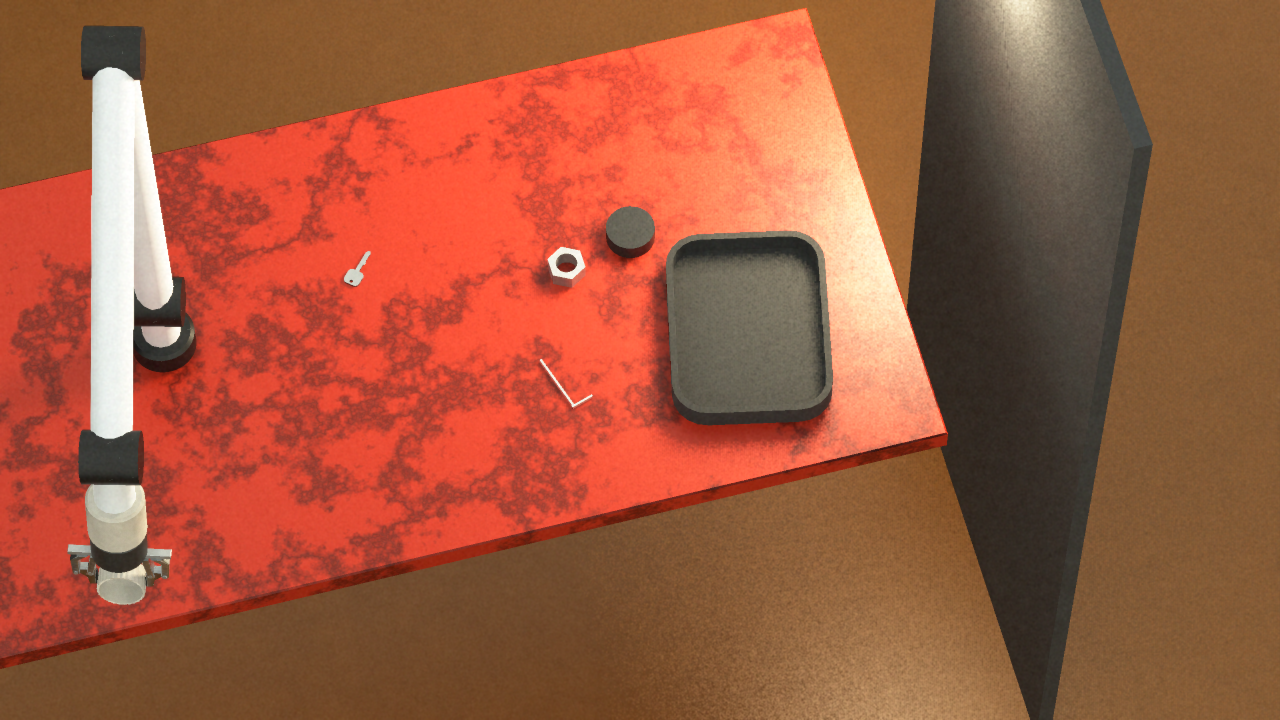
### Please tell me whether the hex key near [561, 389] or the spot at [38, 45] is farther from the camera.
The spot at [38, 45]

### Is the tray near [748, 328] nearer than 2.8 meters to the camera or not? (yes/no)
No

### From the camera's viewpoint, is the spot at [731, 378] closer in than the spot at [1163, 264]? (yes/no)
Yes

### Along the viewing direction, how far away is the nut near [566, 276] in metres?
About 5.48 meters

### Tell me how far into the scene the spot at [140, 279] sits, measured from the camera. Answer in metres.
About 5.30 meters

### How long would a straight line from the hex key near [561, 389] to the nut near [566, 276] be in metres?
About 0.14 meters

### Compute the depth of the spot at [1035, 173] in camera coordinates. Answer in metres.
About 5.42 meters

